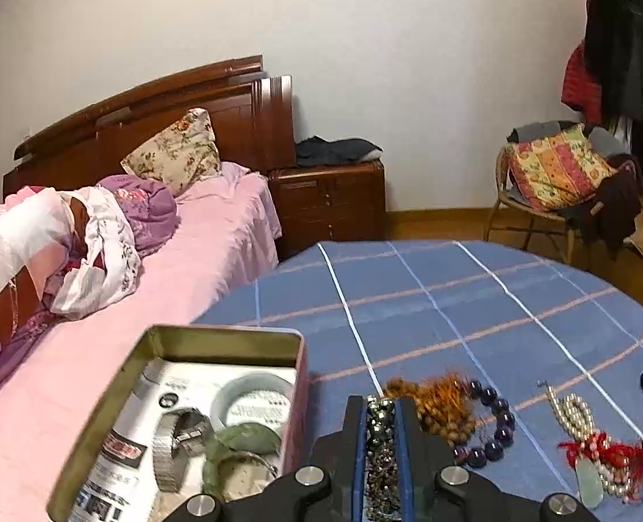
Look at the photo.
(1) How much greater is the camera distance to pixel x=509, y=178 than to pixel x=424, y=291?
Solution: approx. 3 ft
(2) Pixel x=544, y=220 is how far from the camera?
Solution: approx. 5 ft
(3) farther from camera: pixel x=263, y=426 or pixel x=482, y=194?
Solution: pixel x=482, y=194
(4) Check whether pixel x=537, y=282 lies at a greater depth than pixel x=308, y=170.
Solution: no
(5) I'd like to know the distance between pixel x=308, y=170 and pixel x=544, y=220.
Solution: approx. 4 ft
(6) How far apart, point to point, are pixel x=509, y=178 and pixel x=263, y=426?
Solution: approx. 5 ft
